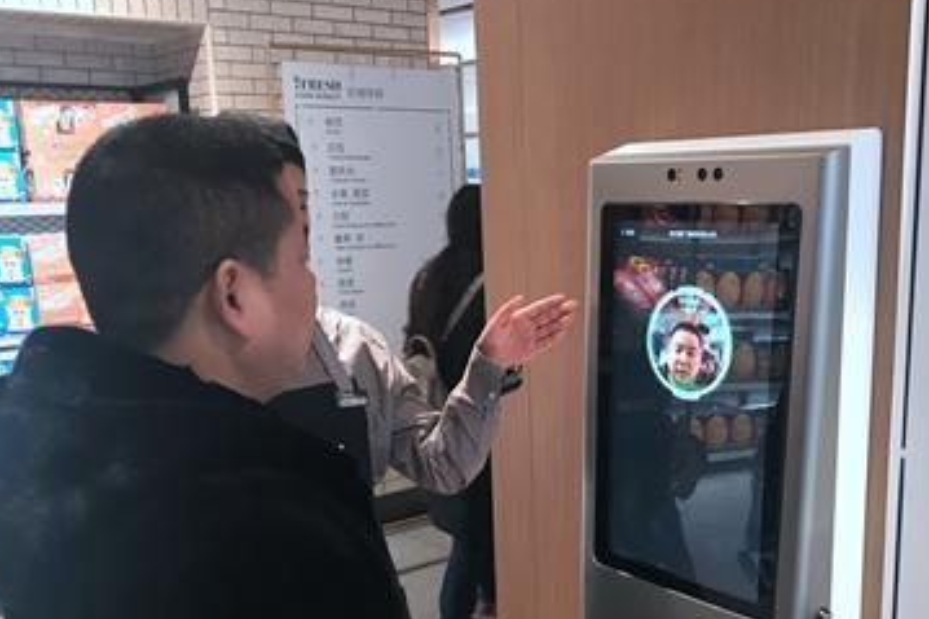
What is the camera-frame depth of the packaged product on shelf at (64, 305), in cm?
453.9
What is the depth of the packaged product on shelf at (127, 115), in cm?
450.0
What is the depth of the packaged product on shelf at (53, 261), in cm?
446.3
